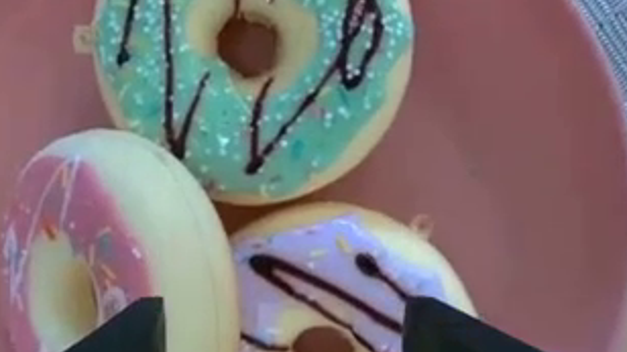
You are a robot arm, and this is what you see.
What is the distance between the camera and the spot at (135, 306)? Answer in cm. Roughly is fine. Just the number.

10

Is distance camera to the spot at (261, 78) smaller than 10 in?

Yes.

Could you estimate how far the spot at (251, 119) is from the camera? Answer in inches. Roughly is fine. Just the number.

6

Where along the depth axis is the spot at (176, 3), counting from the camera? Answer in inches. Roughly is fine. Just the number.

6

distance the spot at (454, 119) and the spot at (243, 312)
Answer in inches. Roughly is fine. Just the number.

3

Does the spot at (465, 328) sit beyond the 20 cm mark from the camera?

No.

